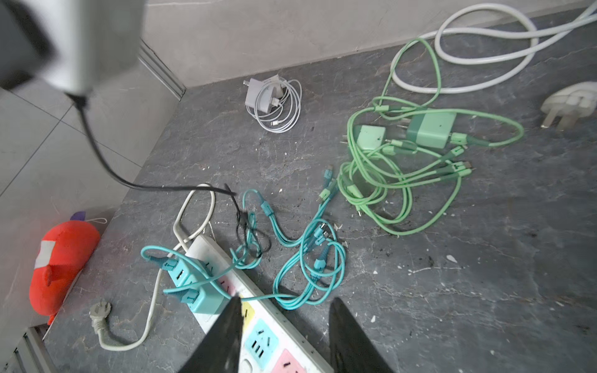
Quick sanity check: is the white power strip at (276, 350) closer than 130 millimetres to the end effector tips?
no
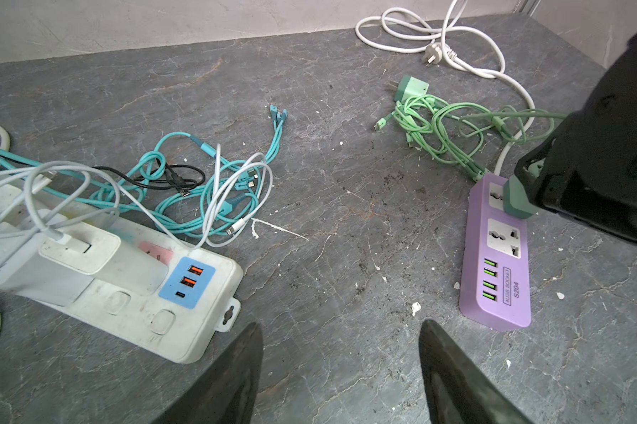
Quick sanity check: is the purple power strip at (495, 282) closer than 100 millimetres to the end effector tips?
no
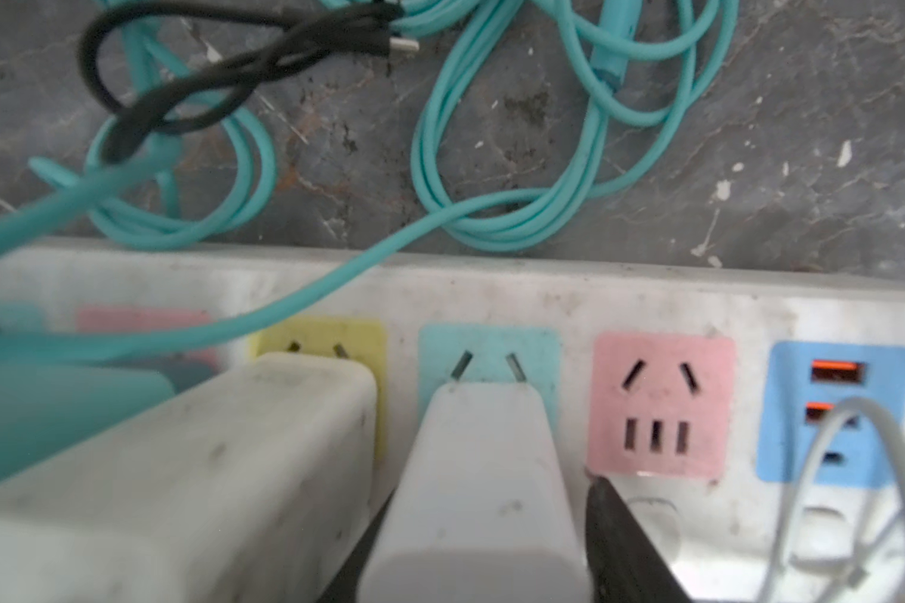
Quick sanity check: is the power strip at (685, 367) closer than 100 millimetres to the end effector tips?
yes
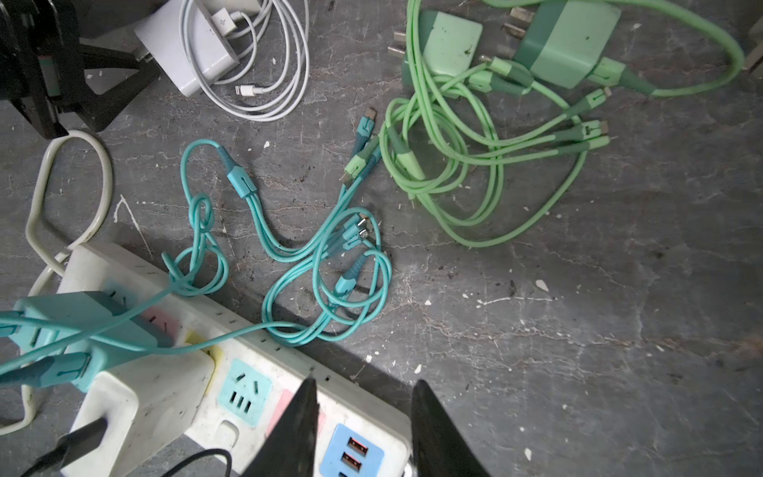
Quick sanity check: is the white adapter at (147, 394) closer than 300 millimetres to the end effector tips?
yes
